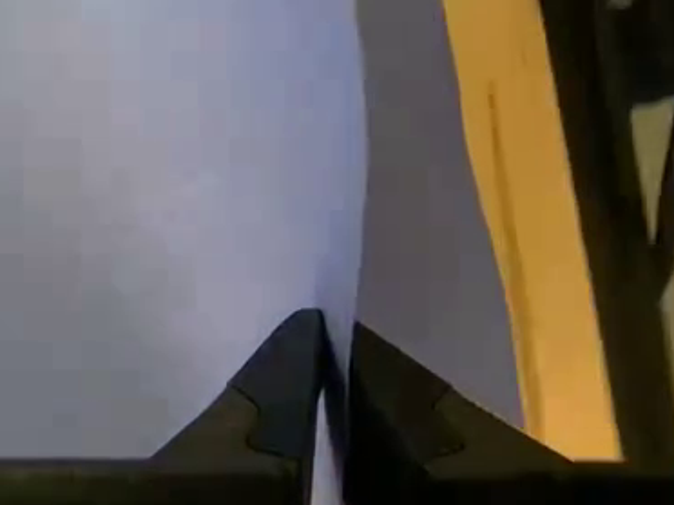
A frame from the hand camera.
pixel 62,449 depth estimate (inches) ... 5.2
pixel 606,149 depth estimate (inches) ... 6.7
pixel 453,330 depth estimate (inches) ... 6.4
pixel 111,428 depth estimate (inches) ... 5.4
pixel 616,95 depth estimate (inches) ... 6.6
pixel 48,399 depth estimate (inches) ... 5.2
